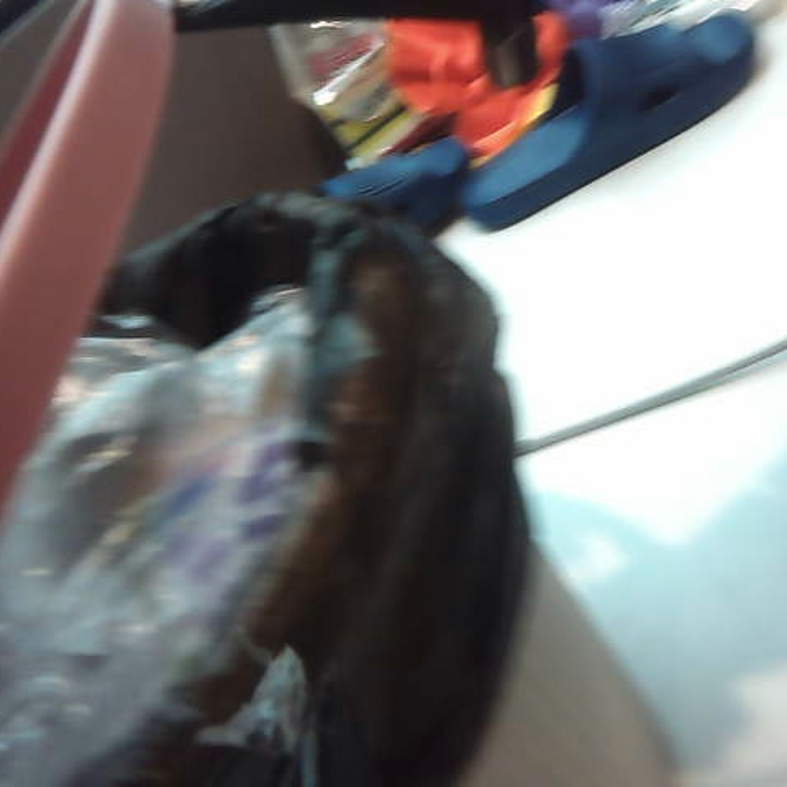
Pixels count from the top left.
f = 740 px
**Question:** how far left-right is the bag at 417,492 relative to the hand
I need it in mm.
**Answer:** 16 millimeters right

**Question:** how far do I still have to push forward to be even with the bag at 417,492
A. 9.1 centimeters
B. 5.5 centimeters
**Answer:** B

